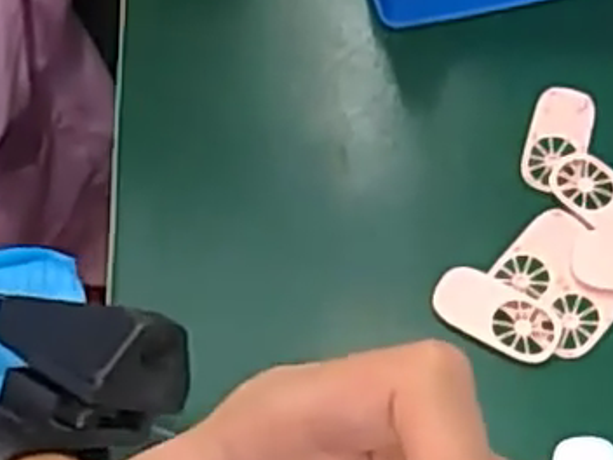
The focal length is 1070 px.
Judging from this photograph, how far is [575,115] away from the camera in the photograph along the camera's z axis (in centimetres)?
51.3

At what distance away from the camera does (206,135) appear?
0.525 metres

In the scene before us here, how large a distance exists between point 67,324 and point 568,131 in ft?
0.911

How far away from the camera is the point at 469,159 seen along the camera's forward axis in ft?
1.679

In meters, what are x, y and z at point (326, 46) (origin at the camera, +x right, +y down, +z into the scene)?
(0.011, -0.092, 0.543)

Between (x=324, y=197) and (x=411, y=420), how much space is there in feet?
1.011

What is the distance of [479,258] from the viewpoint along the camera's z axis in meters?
0.487

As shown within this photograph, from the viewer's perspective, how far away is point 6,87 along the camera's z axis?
61.7 cm

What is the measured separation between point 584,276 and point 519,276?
0.029 metres

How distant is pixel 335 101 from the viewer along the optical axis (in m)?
0.532

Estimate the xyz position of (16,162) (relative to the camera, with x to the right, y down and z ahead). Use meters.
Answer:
(-0.194, -0.045, 0.760)

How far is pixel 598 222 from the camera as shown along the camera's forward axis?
48.5 cm

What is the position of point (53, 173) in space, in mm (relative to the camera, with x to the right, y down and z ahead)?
(-175, -39, 780)

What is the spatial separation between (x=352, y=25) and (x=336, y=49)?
0.054ft

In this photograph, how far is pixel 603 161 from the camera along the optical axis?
501 millimetres

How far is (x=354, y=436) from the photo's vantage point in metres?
0.222

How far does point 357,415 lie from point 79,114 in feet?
1.989

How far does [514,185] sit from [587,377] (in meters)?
0.100
